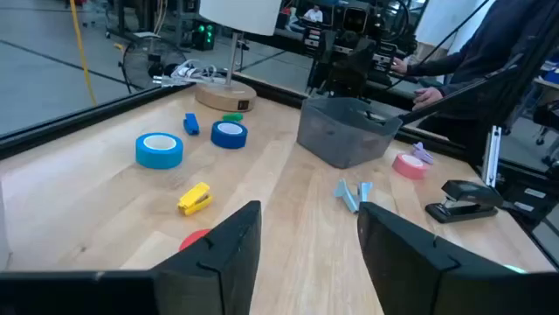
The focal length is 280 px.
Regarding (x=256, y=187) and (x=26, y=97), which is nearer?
(x=256, y=187)

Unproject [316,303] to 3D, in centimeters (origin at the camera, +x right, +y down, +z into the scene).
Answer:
(3.3, 13.4, 26.4)

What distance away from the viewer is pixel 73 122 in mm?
410

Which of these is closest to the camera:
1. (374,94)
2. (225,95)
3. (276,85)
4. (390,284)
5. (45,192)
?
(390,284)

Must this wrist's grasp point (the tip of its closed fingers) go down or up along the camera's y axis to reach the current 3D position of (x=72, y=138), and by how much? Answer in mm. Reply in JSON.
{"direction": "up", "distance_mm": 50}

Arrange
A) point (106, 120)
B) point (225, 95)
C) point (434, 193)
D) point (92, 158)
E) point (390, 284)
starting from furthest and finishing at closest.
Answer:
point (225, 95) > point (434, 193) > point (106, 120) > point (92, 158) > point (390, 284)

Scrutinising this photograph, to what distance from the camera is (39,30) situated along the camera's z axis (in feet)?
12.229

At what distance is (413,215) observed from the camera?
1.434 ft

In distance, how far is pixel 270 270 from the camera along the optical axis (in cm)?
28.3

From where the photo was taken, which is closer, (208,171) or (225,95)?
(208,171)

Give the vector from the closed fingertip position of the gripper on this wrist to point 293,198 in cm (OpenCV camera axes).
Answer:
(0.7, 3.4, 29.2)

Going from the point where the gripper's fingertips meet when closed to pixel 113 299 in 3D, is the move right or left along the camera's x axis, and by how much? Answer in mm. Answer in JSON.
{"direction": "left", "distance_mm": 32}

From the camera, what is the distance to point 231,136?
1.542 ft

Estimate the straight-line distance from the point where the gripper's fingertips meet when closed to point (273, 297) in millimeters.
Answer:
184

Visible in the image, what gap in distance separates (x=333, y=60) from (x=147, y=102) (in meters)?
0.380

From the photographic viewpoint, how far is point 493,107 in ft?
2.159

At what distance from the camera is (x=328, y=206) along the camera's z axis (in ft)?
1.324

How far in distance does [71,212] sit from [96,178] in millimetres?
60

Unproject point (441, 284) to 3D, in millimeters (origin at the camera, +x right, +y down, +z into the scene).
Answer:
(34, 26, 59)

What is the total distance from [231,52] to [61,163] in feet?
1.314

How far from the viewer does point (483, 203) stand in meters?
0.463

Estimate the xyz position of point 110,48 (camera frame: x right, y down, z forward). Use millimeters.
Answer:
(-2349, -1535, 3844)

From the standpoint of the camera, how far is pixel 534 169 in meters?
0.721

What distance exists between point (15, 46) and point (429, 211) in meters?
4.258

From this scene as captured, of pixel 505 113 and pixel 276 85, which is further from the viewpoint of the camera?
pixel 276 85

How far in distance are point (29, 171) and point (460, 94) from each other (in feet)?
2.634

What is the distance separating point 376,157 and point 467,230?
0.693ft
